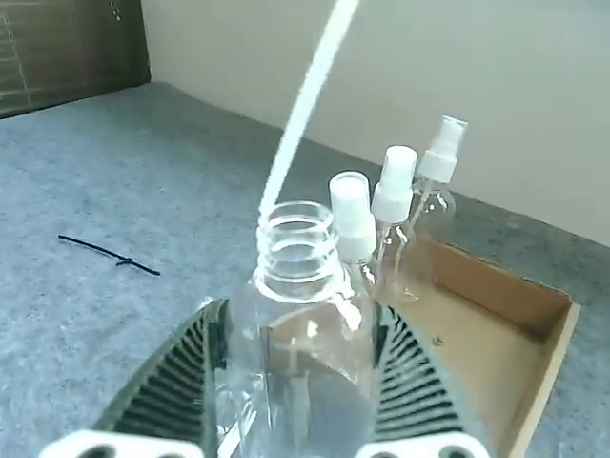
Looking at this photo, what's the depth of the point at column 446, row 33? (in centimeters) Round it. Estimated at 43 cm.
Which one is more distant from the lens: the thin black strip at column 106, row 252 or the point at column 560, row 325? The thin black strip at column 106, row 252, I'd say.
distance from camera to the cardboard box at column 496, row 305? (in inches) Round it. It's 13 in away.
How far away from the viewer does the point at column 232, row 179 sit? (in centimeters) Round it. 49 cm or so.
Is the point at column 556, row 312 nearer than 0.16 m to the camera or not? no
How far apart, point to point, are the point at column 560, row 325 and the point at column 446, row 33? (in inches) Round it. 12 in or so.
